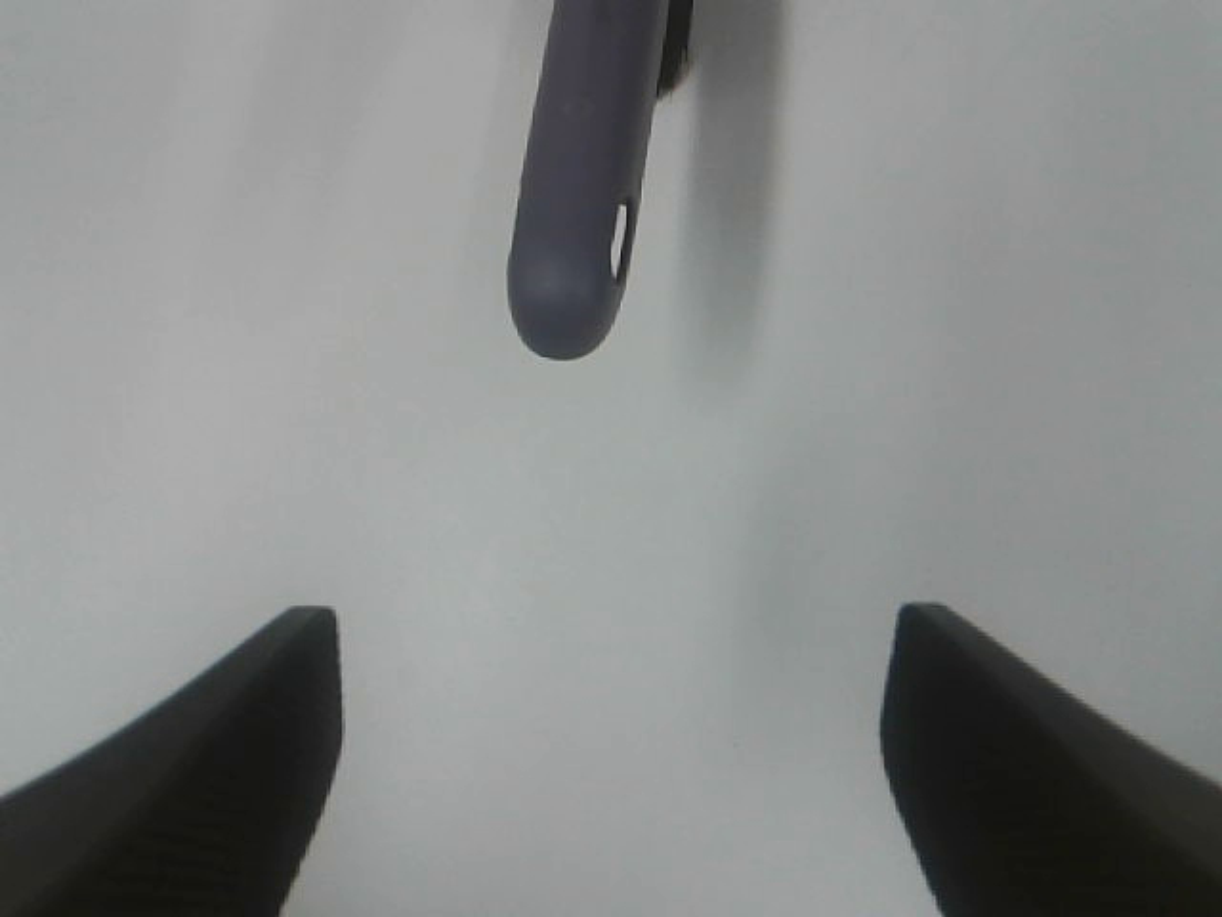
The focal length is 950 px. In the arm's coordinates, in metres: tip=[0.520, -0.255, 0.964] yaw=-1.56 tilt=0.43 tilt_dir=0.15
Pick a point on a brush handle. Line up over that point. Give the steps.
Brush handle: at (587, 144)
Spot straight below the gripper: (636, 551)
Error right in the image ≈ -0.011 m
Error up in the image ≈ 0.105 m
Image right, in the arm's axes = (cos(yaw), sin(yaw)) = (cos(-1.56), sin(-1.56)) = (0.011, -1.000)
Image up, in the arm's axes = (-sin(yaw), cos(yaw)) = (1.000, 0.011)
Move = error right × image right + error up × image up = -0.011 × (0.011, -1.000) + 0.105 × (1.000, 0.011) = (0.105, 0.012) m
Target = tip + move = (0.520, -0.255) + (0.105, 0.012) = (0.625, -0.243) m
Distance to move = √(0.105² + 0.012²) = 0.106 m
Lined up to begin with (within 0.02 m)? 0.106 ≥ 0.02, so no
